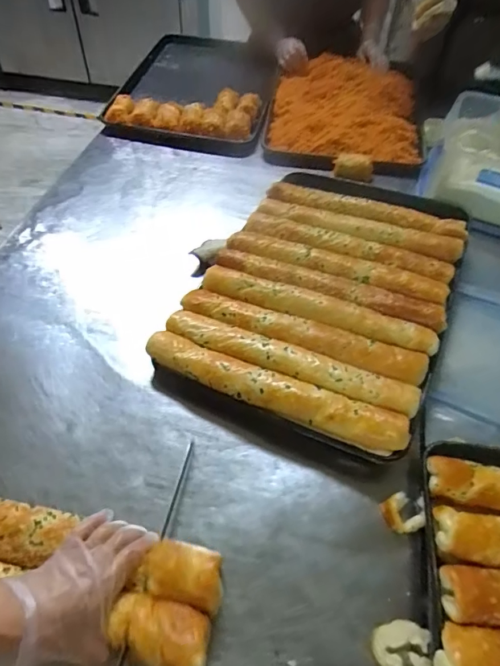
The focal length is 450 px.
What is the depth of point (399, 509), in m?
0.55
